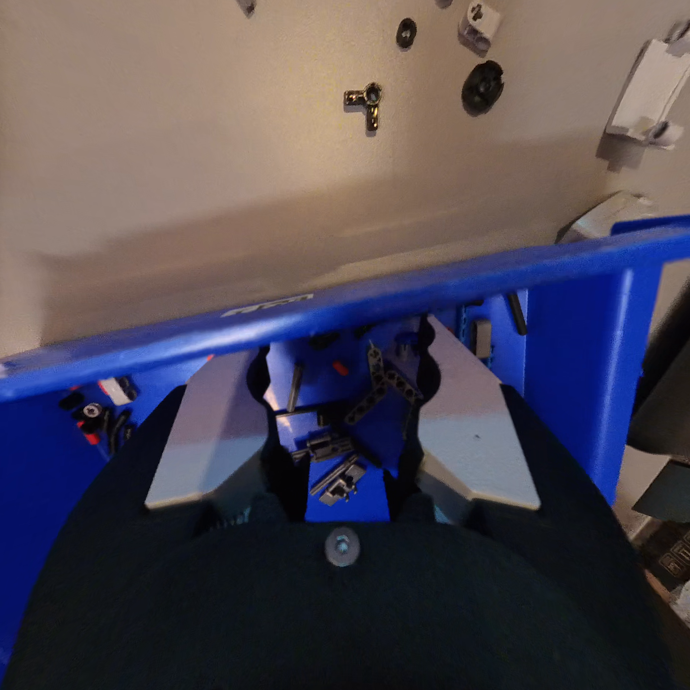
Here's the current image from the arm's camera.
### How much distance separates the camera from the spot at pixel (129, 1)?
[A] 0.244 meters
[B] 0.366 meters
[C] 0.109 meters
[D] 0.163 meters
C

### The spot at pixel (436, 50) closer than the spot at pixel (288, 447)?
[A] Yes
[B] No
A

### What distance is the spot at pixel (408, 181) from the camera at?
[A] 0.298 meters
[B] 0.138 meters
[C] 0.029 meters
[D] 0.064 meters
B

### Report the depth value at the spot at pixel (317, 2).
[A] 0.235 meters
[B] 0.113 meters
B

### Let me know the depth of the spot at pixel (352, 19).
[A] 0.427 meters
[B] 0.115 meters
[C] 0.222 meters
B

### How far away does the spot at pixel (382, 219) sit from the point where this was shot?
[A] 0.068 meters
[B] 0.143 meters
B

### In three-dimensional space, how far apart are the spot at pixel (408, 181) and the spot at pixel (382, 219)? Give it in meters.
0.020 meters.

